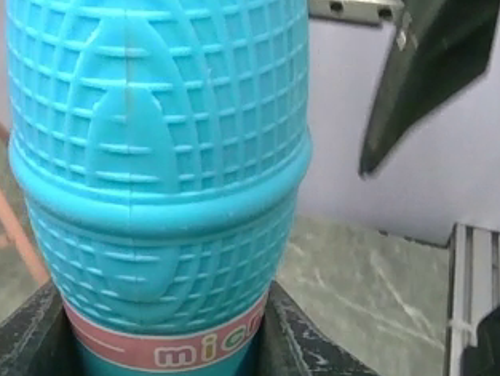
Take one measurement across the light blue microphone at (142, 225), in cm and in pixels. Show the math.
True span ≈ 3.8 cm
Endpoints: (34, 228), (291, 222)
Apparent span = √((291 - 34)² + (228 - 222)²) = 257 px
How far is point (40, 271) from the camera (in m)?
0.58
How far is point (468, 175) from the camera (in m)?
0.77
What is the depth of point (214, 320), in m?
0.11
